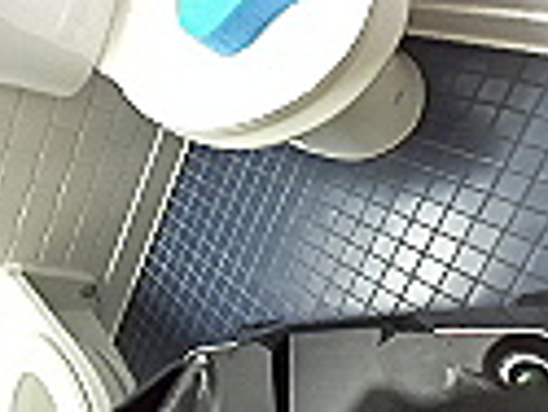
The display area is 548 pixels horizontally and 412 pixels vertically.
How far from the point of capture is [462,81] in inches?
30.77

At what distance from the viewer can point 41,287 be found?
1.015 m

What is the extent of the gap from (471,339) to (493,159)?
399 mm

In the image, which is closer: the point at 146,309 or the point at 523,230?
the point at 523,230

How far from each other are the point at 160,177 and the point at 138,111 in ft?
0.762

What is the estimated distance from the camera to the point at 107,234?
1.161 meters

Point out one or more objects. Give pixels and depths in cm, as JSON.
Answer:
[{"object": "white rounded fixture", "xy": [32, 357], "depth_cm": 79.7}, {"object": "closed lid", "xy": [282, 81], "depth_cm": 46.7}]

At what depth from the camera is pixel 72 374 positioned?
0.724m

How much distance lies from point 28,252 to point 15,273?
0.076 m

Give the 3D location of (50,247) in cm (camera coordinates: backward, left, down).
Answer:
(-103.7, 62.4, 11.6)

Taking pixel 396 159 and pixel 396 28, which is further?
pixel 396 159

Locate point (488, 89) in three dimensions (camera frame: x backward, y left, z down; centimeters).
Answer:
(-75.4, -41.2, -22.3)

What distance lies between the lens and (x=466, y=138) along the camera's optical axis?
2.505 ft

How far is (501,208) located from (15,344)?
106.4 centimetres

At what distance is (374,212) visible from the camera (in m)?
0.852

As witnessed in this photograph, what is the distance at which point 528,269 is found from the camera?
0.684 meters

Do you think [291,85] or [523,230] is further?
[523,230]

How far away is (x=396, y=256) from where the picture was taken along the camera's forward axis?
81.3 centimetres
